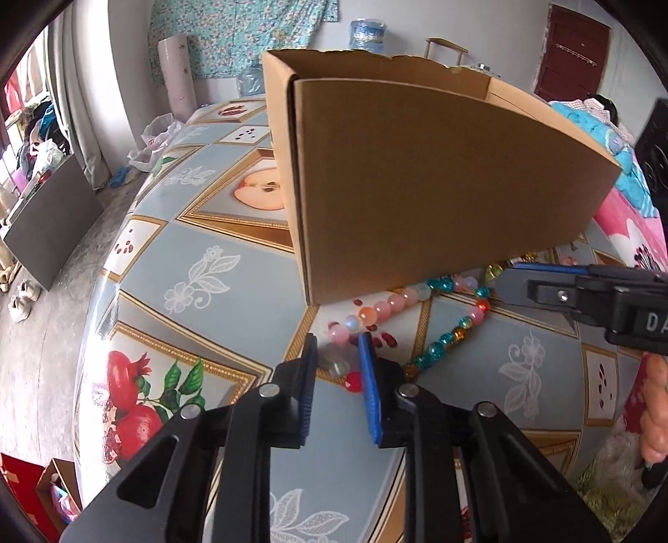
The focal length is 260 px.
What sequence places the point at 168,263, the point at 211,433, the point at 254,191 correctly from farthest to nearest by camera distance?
the point at 254,191 > the point at 168,263 > the point at 211,433

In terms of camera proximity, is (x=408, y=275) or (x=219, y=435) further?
(x=408, y=275)

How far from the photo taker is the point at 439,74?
0.748 feet

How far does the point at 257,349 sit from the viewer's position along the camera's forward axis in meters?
0.13

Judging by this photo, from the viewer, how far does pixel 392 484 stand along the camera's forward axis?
0.293 feet

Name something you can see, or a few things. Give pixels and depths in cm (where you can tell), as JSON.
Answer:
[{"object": "brown cardboard box", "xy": [439, 184], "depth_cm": 8.8}, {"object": "patterned tablecloth", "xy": [201, 267], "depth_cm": 15.6}, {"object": "long multicoloured bead necklace", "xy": [422, 330]}]

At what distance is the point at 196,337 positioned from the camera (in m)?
0.13

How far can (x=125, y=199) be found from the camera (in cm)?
96.9

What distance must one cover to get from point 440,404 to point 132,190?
1560 millimetres

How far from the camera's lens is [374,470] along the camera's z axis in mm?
94

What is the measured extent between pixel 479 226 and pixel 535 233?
75 mm

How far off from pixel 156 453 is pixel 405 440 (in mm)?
74

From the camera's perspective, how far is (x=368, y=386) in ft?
0.29

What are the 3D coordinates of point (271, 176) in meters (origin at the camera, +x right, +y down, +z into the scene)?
(-0.058, -0.097, 0.218)

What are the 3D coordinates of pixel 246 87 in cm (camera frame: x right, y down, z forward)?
(-59.5, -131.5, 129.9)

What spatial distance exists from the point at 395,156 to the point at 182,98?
1.92 metres

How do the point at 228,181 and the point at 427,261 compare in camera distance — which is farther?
the point at 228,181

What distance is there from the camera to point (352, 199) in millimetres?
86
